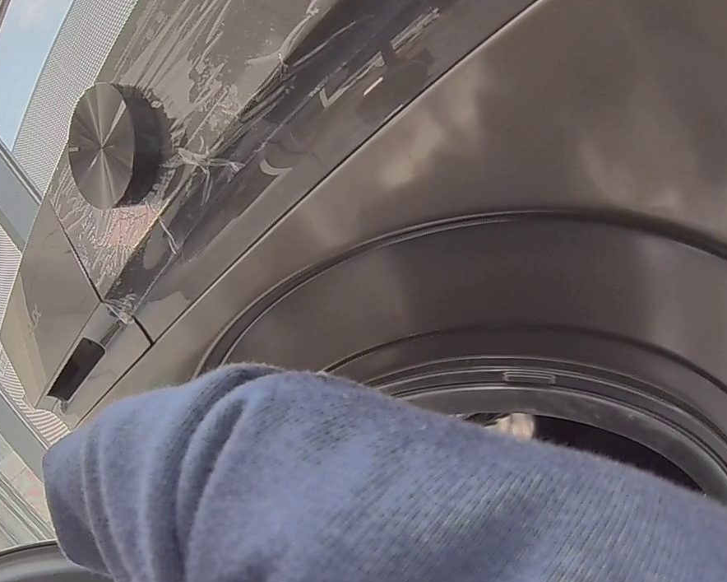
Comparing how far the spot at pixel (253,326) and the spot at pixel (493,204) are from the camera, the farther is the spot at pixel (253,326).
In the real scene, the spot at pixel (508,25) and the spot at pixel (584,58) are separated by 2.5 centimeters, point to point.
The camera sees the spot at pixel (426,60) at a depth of 13.7 centimeters.
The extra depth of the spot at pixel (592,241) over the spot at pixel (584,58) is 2.5 centimeters.
